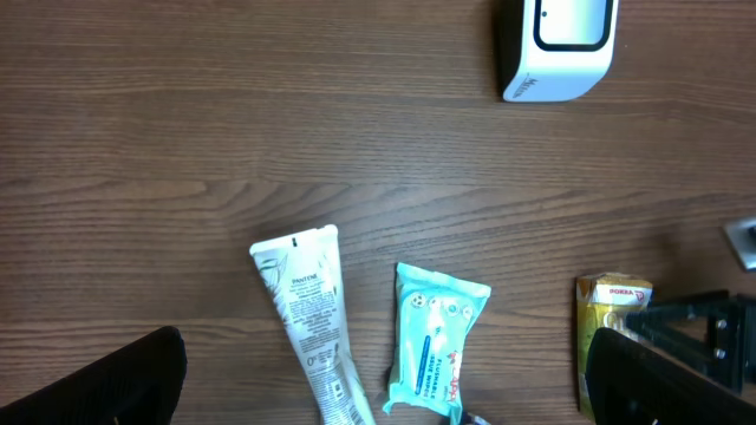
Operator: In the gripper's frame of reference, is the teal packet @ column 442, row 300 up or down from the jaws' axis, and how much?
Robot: 15.0 centimeters down
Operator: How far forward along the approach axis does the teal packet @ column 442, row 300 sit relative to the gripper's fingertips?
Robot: 20.5 centimeters
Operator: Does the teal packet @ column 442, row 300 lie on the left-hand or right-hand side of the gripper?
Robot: right
